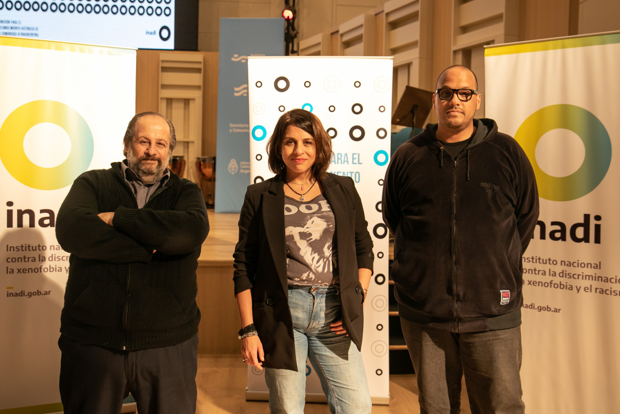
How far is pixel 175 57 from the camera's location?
640 centimetres

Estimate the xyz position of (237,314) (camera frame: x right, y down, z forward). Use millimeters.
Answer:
(-510, 760, 3419)

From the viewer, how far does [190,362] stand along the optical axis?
1625 mm

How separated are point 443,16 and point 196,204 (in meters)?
3.75

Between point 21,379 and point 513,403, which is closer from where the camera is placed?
point 513,403

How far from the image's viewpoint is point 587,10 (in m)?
3.15

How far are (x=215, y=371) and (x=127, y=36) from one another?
4.74m

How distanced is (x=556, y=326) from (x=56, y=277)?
2.40 m

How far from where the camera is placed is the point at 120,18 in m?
6.09

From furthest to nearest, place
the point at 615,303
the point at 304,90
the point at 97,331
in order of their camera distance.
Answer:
the point at 304,90
the point at 615,303
the point at 97,331

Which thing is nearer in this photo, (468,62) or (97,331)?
(97,331)

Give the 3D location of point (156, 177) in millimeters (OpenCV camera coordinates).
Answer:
(-519, -99, 1628)

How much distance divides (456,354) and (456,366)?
0.14ft

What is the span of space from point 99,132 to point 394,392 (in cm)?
223

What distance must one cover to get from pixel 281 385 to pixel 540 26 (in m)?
3.22

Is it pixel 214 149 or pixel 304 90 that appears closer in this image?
pixel 304 90

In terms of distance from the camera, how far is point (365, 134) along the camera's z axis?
261 cm

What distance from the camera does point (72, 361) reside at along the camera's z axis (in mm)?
1520

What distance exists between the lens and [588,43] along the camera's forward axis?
6.97 ft

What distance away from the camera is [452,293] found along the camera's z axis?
5.28 ft

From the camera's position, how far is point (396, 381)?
3.09 m

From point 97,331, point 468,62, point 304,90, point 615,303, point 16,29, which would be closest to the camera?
point 97,331

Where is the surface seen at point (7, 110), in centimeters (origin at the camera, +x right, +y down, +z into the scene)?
(-142, -45, 227)
